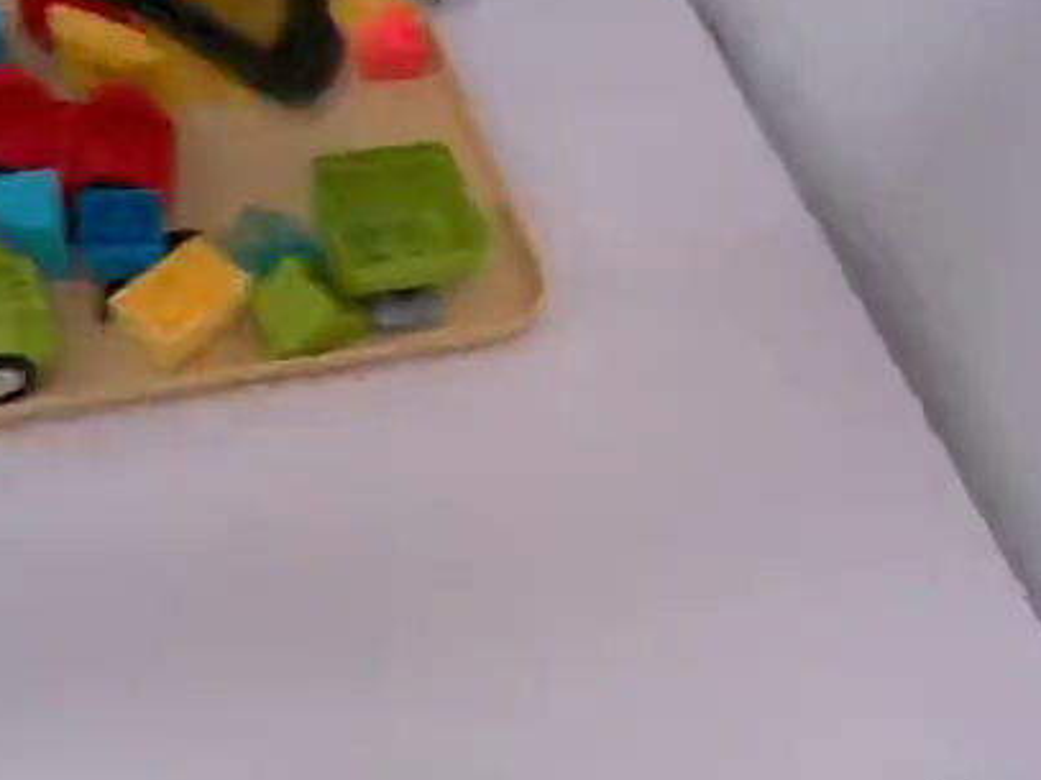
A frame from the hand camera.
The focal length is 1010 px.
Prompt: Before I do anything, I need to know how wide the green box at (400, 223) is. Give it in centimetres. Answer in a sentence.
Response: The width across the green box at (400, 223) works out to 6.9 cm.

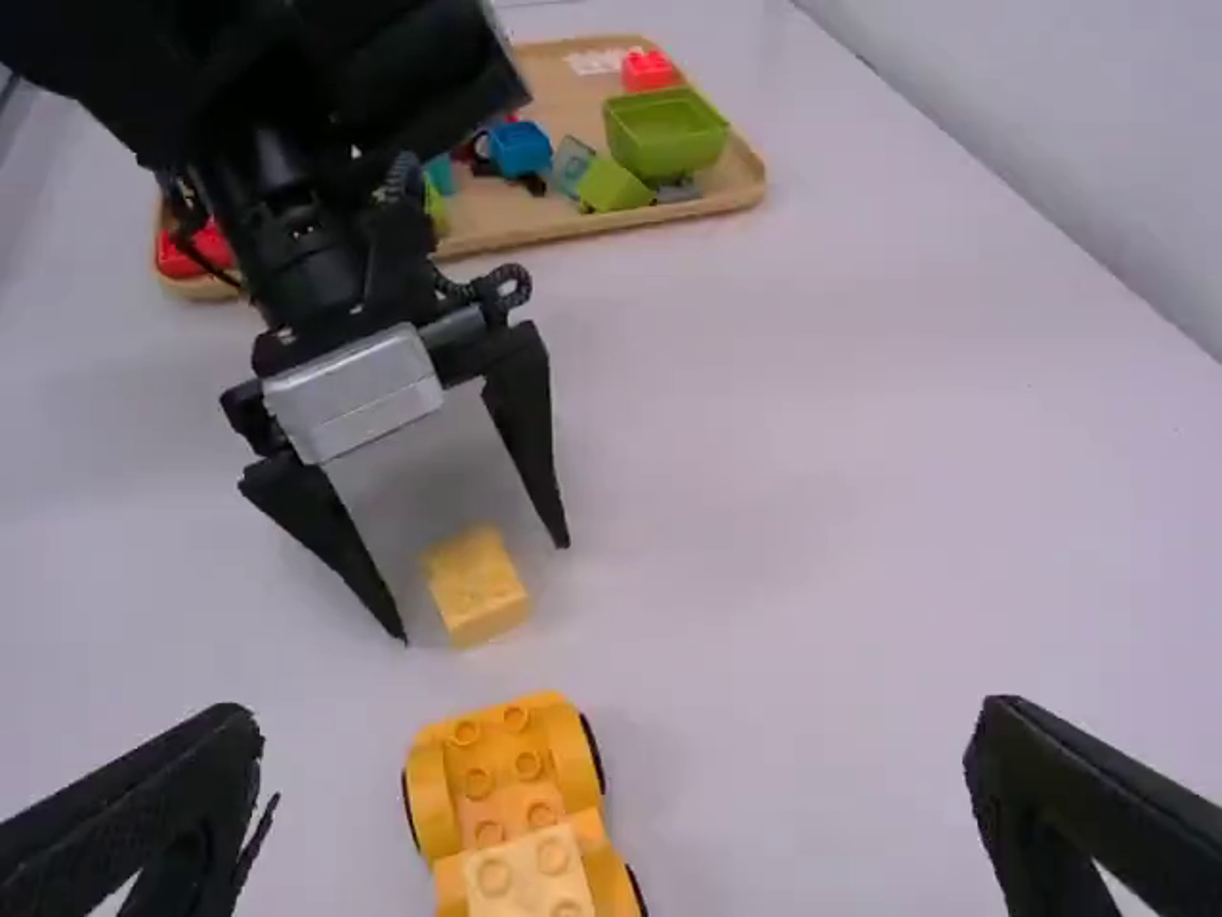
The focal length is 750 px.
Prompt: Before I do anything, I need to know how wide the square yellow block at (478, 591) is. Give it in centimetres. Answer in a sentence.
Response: The width across the square yellow block at (478, 591) works out to 3.1 cm.

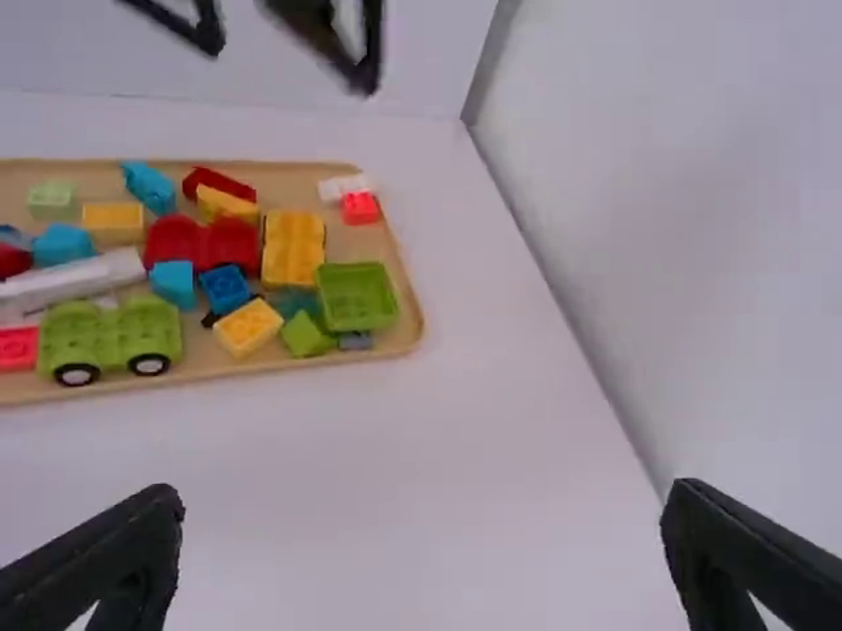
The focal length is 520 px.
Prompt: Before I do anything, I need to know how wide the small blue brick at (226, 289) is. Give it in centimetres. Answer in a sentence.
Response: The width across the small blue brick at (226, 289) works out to 3.4 cm.

